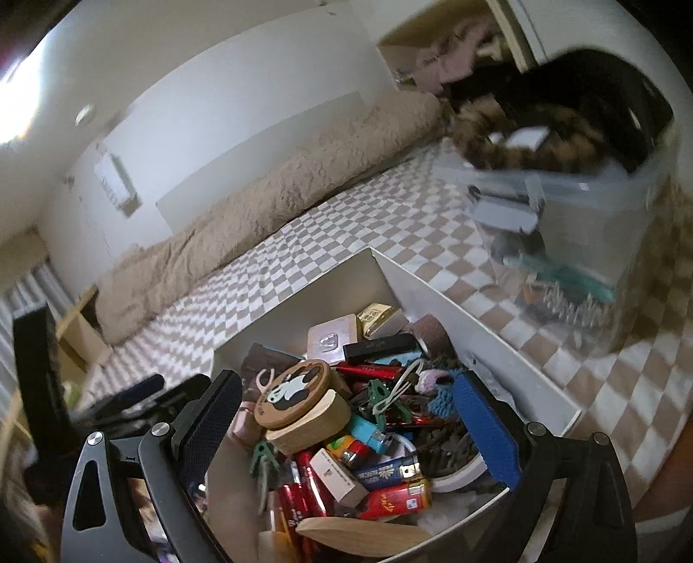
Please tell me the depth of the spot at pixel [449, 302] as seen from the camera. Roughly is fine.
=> About 21 cm.
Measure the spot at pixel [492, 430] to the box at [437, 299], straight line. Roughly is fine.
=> Around 17 cm, point to point.
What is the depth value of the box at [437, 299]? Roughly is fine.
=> Around 23 cm.
